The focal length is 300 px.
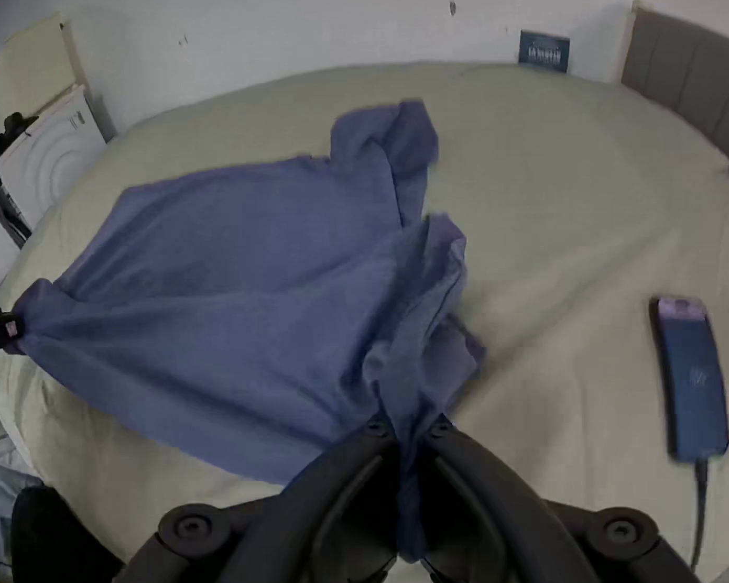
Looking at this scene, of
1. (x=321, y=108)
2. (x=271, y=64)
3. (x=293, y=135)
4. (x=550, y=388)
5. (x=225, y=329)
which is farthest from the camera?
(x=271, y=64)

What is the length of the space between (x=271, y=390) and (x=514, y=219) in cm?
25.5

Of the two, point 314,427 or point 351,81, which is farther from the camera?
point 351,81

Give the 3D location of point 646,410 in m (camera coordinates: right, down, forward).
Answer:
(0.196, 0.090, 0.134)

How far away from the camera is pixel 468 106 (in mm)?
426

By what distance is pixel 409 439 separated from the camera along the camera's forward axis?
0.289ft

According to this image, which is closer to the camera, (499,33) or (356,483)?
(356,483)

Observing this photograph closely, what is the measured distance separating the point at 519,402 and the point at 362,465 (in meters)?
0.138

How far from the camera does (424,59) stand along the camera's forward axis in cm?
75.4

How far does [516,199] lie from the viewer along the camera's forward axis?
0.875 feet

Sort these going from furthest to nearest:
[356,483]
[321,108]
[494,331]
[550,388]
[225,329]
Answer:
[321,108], [225,329], [494,331], [550,388], [356,483]

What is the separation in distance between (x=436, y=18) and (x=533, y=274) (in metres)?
0.926

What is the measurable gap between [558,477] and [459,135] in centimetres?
40.3

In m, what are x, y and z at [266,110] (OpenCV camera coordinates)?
(-0.234, -0.397, 0.569)

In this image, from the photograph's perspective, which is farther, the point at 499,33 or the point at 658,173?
the point at 499,33

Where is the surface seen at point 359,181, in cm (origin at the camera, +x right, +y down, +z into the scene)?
(-0.7, -11.1, 28.9)

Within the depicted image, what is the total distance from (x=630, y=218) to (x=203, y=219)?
46.8 cm

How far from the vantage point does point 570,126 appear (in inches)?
13.75

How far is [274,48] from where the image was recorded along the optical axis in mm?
772

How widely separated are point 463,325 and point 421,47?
957 mm

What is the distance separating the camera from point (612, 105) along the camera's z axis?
40.2cm

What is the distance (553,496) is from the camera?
0.414 feet

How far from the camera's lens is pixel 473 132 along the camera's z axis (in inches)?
14.19
